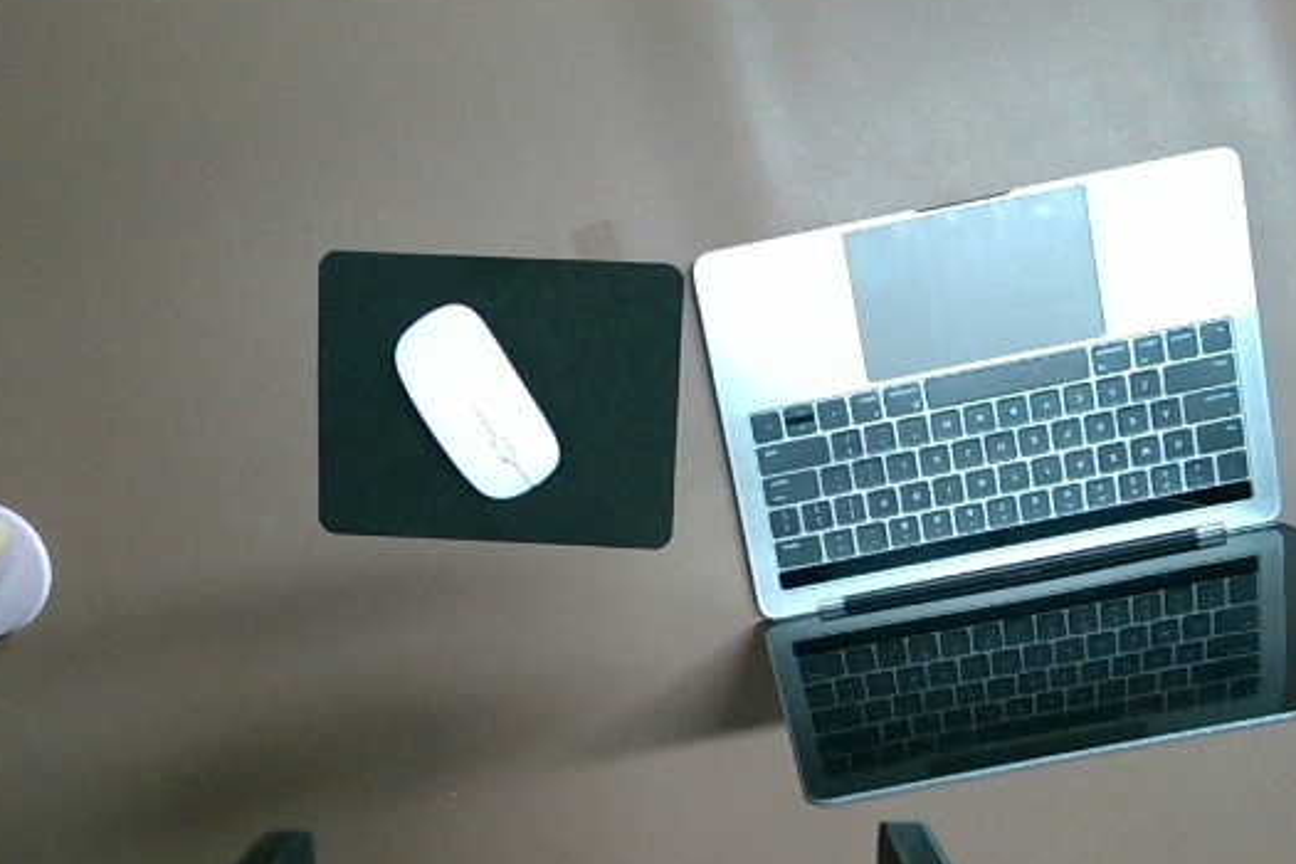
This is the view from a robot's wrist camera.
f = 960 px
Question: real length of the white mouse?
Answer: 4.4 inches.

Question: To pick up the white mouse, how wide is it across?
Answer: 2.1 inches.

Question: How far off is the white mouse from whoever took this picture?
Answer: 20.7 inches.

